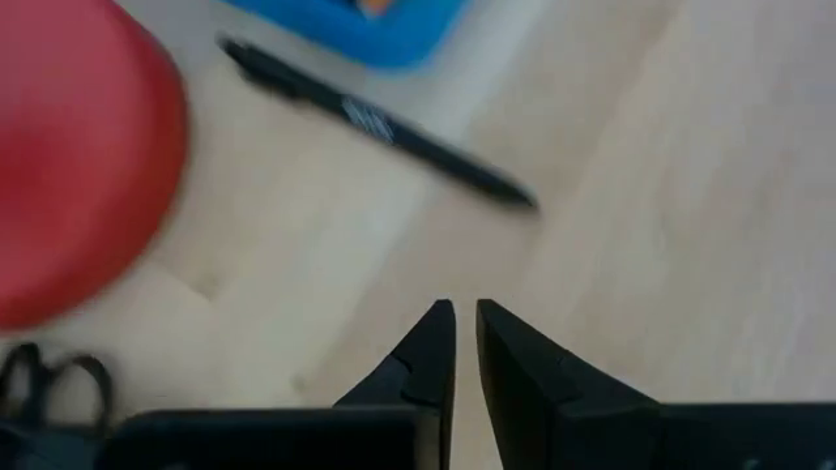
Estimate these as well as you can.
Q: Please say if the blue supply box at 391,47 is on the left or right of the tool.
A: That's left.
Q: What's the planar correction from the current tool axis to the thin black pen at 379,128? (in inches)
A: It's 1.1in left and 1.5in up.
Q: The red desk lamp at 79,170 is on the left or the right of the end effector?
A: Left.
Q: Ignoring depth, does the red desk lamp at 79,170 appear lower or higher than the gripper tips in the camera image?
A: The red desk lamp at 79,170 is higher in the camera image.
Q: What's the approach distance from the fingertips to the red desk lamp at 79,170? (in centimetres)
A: Approx. 5.1cm.
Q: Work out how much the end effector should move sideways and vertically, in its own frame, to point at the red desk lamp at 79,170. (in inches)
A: Move the gripper 5.2in left and 1.1in up.
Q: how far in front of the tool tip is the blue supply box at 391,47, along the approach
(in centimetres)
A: 7.8cm more.
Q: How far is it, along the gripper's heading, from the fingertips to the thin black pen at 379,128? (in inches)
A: Roughly 3.2in.
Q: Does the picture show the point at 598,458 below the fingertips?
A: Yes.
